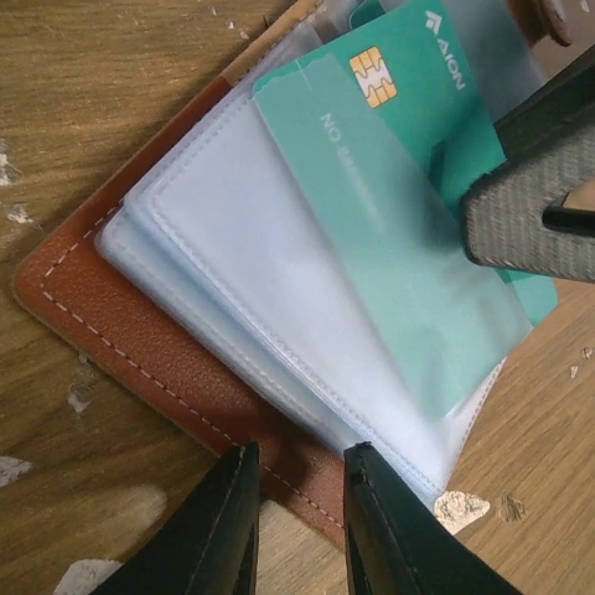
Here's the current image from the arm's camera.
Is the right half of the image free of the teal credit card at (398,223)? -> no
Because of the teal credit card at (398,223), which side of the frame is the safe lane, left or right? -> left
